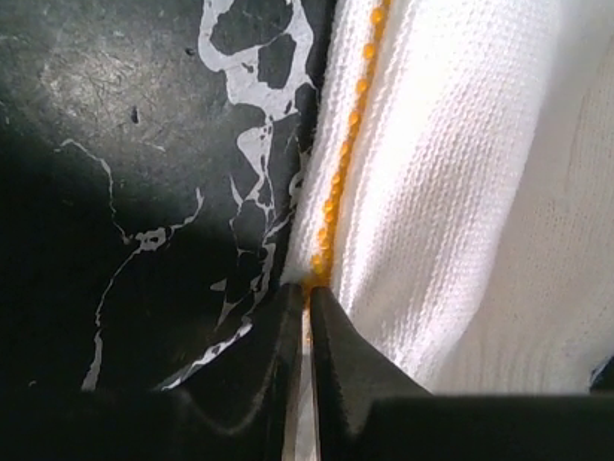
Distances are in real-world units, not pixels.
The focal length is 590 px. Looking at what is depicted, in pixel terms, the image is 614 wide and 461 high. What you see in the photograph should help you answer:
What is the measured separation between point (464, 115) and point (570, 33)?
2.05 inches

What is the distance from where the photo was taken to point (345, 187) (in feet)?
0.443

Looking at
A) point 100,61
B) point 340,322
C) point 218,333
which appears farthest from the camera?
point 218,333

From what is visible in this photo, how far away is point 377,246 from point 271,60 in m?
0.061

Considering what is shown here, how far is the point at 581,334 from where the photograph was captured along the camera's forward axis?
163mm

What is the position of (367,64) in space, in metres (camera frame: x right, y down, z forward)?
(0.013, -0.034, 0.121)

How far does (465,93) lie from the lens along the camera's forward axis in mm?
139

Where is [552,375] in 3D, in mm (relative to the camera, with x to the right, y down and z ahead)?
(69, 41, 165)

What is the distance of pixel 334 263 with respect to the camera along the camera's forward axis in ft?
0.475

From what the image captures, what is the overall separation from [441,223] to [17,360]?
0.341 ft

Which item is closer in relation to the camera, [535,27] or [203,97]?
[203,97]

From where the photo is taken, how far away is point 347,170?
13.3 centimetres

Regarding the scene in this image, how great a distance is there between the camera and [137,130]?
0.310 ft

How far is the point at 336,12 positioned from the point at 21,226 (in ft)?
0.224

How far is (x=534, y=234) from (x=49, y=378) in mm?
140

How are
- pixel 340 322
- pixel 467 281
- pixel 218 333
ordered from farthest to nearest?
pixel 467 281 > pixel 218 333 > pixel 340 322

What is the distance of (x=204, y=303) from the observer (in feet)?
0.424

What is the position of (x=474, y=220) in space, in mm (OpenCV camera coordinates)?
(45, -3, 157)

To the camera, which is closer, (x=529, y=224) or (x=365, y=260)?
(x=365, y=260)

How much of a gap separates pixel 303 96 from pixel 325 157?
0.049ft

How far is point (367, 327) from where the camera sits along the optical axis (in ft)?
0.529

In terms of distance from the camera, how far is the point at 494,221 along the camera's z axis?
0.164m
